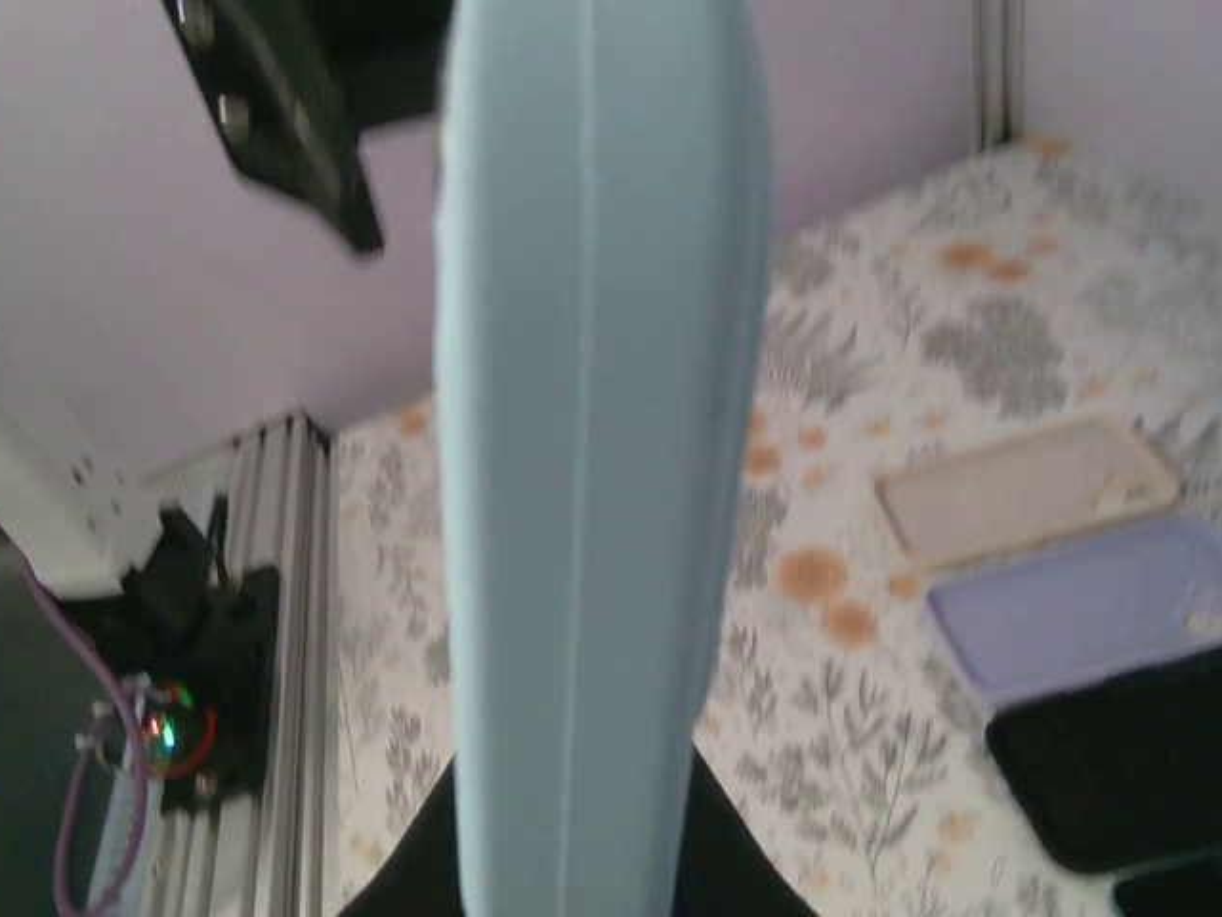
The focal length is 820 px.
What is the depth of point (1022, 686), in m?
0.404
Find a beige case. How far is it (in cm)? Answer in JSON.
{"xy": [1030, 491], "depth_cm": 48.1}
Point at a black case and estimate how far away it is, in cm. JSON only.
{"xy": [1192, 749], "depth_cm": 35.8}
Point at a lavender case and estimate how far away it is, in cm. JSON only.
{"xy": [1106, 602], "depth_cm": 41.9}
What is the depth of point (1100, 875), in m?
0.069
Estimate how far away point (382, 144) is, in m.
0.683
